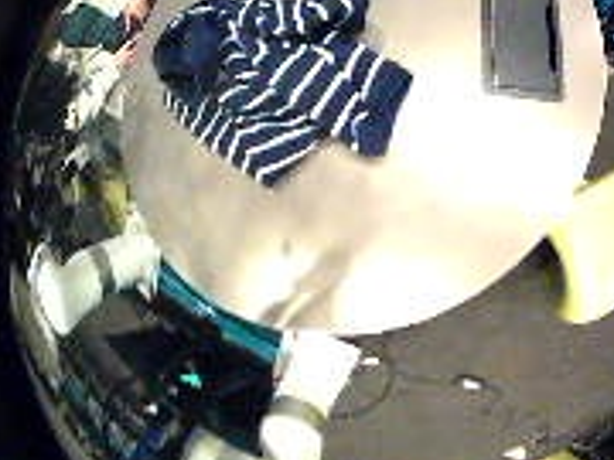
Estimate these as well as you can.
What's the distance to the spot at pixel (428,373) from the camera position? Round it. 119 centimeters.
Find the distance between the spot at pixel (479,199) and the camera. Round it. 29 centimeters.
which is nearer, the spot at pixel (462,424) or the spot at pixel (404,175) The spot at pixel (404,175).
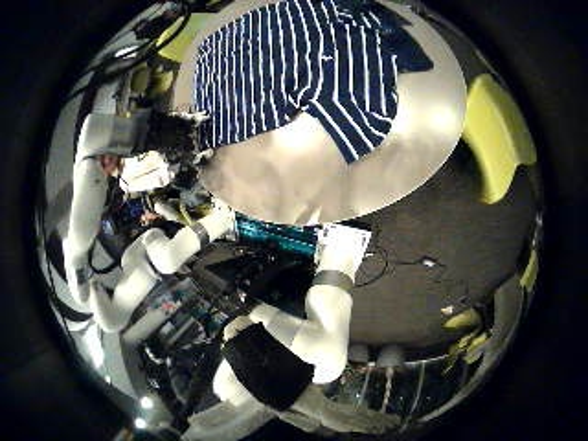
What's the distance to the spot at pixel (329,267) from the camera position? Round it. 29 centimeters.
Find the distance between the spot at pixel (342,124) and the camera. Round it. 19 centimeters.
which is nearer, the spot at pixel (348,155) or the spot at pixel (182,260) The spot at pixel (348,155).
